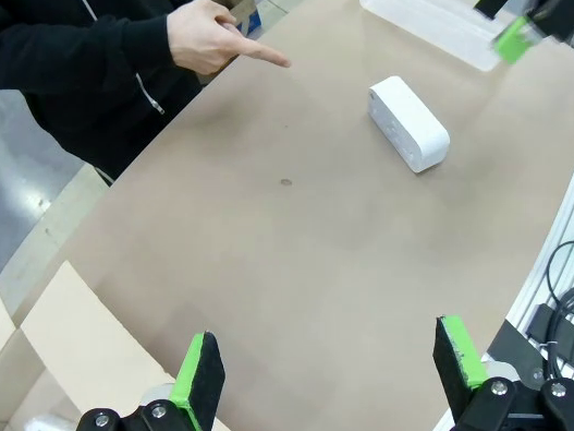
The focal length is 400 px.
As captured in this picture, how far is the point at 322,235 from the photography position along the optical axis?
529mm

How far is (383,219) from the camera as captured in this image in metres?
0.52

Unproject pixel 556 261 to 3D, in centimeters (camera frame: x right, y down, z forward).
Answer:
(48.5, 8.2, 59.2)

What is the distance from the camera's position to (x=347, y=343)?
46.9cm

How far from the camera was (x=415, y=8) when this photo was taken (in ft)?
1.89

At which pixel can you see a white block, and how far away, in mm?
(408, 121), 495 mm

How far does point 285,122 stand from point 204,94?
0.17 metres

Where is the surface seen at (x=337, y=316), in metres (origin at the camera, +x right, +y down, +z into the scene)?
(0.063, 0.128, 0.484)

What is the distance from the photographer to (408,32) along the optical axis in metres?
0.66

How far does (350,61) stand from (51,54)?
477mm

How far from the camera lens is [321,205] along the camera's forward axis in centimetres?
54.7

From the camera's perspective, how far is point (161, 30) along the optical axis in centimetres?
44.9

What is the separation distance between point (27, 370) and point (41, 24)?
0.50 metres

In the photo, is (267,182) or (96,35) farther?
(267,182)

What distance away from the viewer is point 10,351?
43.0 cm

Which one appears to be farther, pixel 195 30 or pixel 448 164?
pixel 448 164

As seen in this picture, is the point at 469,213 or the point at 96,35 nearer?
the point at 96,35

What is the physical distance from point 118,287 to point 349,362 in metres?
0.35
